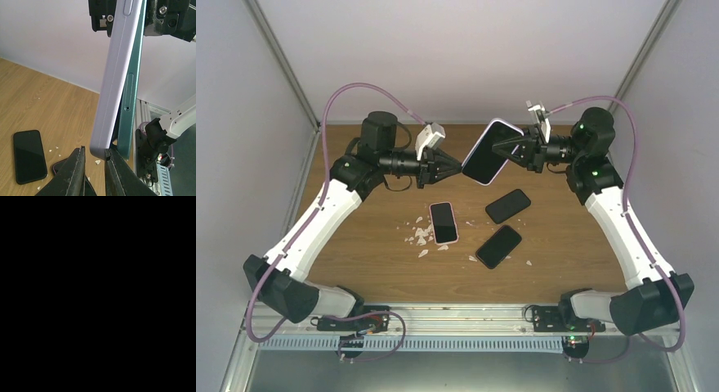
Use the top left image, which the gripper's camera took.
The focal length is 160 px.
What is the distance between the camera and the case located at <116, 81>?
8.5 cm
Find how much deeper pixel <175, 82> is than pixel <6, 120> in this image.
24.0 cm
Quick one: pixel <28, 126> or pixel <119, 56>, which is farther out from the camera?
pixel <28, 126>
Which lies at the greater depth: pixel <3, 104> or pixel <44, 11>?
pixel <44, 11>
Determine the distance from the case located at <116, 81> to pixel <2, 114>.
53.1 cm
From the camera, how far is pixel <2, 114>?
50.4 cm
What's the distance between pixel <28, 126> and pixel <3, 104>?
12.5 cm
For the log: distance between pixel <44, 11> and pixel <6, 120>?
43.8 cm
